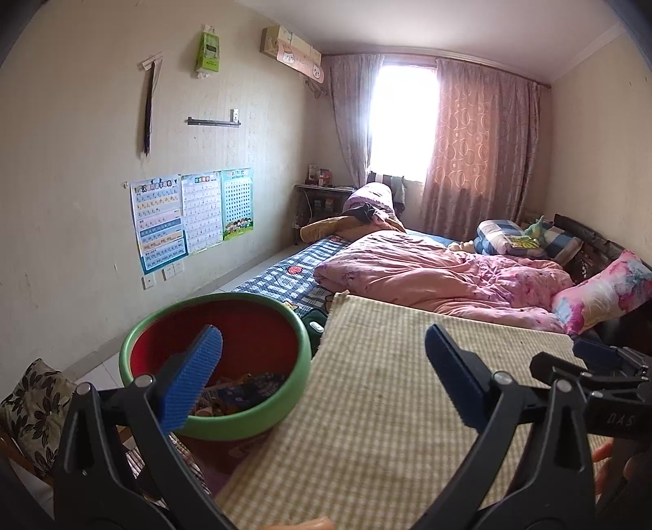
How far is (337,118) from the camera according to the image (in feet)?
8.752

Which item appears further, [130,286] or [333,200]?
[333,200]

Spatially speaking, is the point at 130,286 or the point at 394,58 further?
the point at 394,58

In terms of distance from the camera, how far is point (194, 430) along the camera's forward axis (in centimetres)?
16.1

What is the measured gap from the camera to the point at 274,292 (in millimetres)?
1077

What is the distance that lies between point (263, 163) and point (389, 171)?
4.711ft

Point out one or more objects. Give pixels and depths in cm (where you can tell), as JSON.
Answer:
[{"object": "table", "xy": [408, 367], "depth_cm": 31.7}, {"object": "bin", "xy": [216, 363]}]

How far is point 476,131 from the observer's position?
2103 mm

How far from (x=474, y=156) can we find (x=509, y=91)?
3.210 feet

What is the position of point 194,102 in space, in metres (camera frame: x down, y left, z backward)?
(-1.038, 0.879, -1.292)

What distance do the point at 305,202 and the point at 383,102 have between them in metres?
1.529

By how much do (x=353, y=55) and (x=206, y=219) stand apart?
247.4cm

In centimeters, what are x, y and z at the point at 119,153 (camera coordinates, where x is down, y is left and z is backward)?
(-55.9, 112.3, -94.4)

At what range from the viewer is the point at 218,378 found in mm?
406

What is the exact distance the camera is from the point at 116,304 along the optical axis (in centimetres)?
110.4

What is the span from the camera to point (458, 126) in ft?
7.151

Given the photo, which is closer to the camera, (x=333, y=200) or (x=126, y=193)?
(x=126, y=193)

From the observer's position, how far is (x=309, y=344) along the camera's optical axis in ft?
0.940
